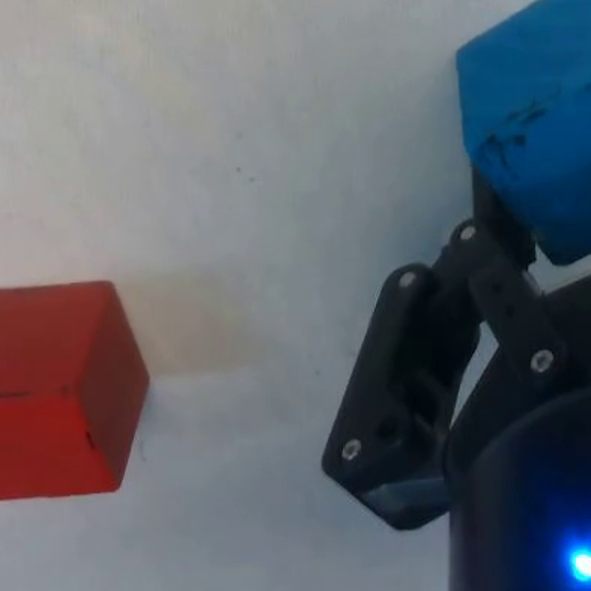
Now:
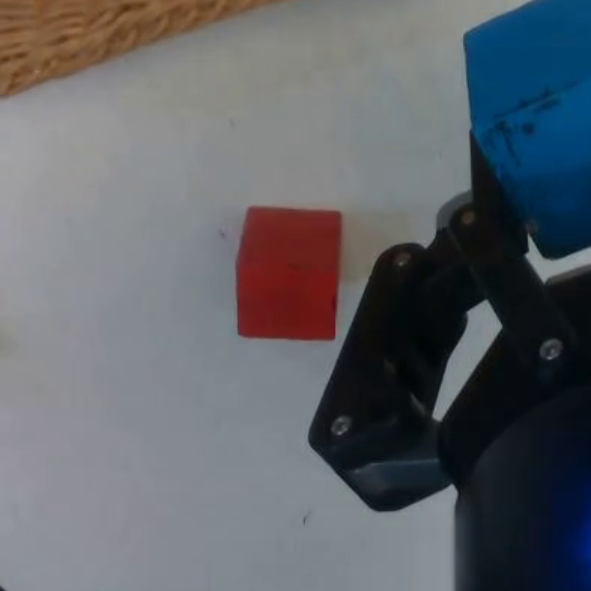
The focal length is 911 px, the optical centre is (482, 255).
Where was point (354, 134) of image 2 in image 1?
[80, 159]
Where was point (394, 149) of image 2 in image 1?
[158, 174]
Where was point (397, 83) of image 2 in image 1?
[119, 64]
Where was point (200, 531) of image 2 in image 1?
out of view
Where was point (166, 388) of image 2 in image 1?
out of view
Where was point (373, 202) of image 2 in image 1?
[156, 259]
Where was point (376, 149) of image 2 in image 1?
[128, 178]
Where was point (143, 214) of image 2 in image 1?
out of view
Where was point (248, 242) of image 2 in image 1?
out of view
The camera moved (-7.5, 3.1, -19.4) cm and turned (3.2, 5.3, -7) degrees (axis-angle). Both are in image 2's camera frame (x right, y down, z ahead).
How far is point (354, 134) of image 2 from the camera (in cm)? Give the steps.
In image 1: (80, 159)
Lens distortion: small
With the camera's turn undone = (80, 159) rotated by (-3.2, -5.3, 7) degrees = (-10, 151)
Disparity in x = -10 − 354 = -364 px
Pixels from centre = -10 − 482 = -492 px
Depth = (focal length × move right − pixels from centre × move ahead) ÷ disparity = (911 × (-7.5) − (-492) × (-19.4)) ÷ (-364) = (-6832.5 − 9544.8) ÷ (-364) = -16377.3 ÷ (-364) = 45.0 cm
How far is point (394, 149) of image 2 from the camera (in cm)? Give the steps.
In image 1: (158, 174)
Lens distortion: small
With the camera's turn undone = (158, 174) rotated by (-3.2, -5.3, 7) degrees = (71, 178)
Disparity in x = 71 − 394 = -323 px
Pixels from centre = 71 − 482 = -411 px
Depth = (focal length × move right − pixels from centre × move ahead) ÷ disparity = (911 × (-7.5) − (-411) × (-19.4)) ÷ (-323) = (-6832.5 − 7973.4) ÷ (-323) = -14805.9 ÷ (-323) = 45.8 cm
